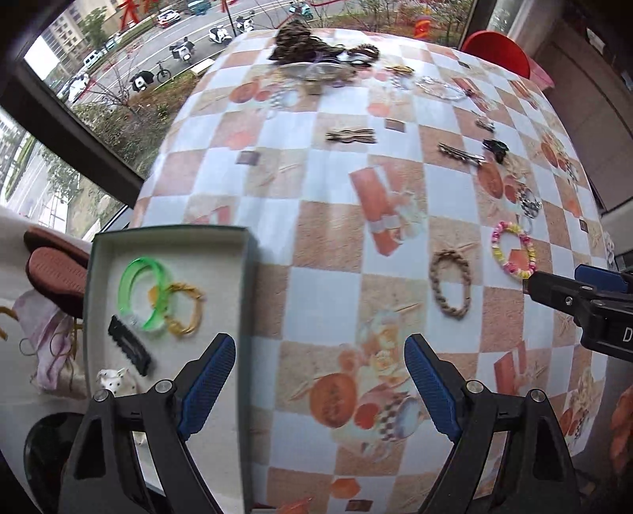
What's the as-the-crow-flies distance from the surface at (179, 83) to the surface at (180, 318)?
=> I'd say 202.5 cm.
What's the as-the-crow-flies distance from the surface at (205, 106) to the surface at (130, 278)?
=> I'd say 25.6 cm.
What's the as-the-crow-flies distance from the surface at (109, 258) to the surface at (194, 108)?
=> I'd say 24.2 cm.
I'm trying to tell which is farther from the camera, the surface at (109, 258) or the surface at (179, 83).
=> The surface at (179, 83) is further.
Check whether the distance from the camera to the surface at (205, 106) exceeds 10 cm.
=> yes
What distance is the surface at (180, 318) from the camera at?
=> Roughly 20.4 cm from the viewpoint.
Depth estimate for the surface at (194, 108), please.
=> The surface at (194, 108) sits about 26.9 cm away.
